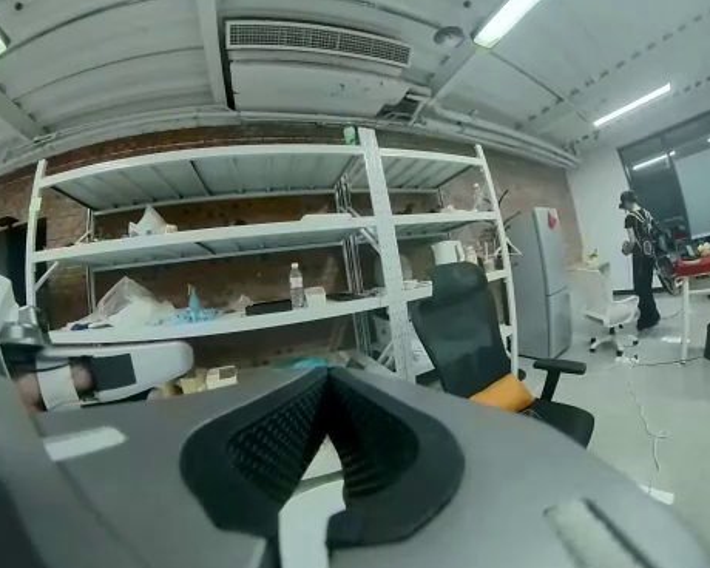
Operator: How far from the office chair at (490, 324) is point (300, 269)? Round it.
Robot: 4 ft
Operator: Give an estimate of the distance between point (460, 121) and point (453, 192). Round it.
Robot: 2 ft
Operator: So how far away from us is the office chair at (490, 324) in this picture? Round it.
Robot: 3 ft
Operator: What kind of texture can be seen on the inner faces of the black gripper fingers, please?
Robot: A ridged, grid-like texture
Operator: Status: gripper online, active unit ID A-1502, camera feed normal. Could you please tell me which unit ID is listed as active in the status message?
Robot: The active unit ID is A-1502.
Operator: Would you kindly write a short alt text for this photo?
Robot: A black gripper in the foreground of a workspace with white metal shelves along a brick wall.
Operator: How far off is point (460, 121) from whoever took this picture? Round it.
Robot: 6 ft
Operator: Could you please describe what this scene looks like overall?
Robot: The photo shows an indoor workspace with white metal shelving against a brick wall, holding a clear bottle, plastic bags and other odds and ends. A black chair with an orange cushion stands in front of the shelves, with a grey refrigerator, a white chair and a figure in dark clothing further to the right. Black gripper fingers are in the foreground, above a grey surface.
